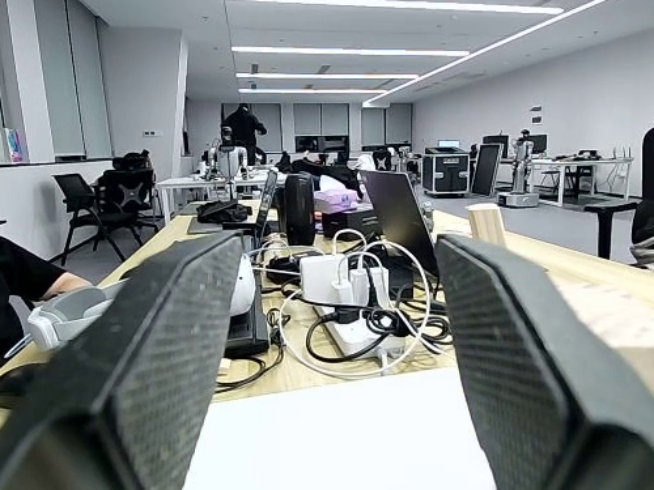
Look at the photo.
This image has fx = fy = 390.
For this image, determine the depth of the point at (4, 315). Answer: about 36.1 inches
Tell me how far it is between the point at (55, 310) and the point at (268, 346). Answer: about 11.2 inches
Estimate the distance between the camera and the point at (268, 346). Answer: about 22.1 inches
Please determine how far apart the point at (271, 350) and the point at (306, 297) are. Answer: about 4.3 inches
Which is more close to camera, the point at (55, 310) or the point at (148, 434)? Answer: the point at (148, 434)
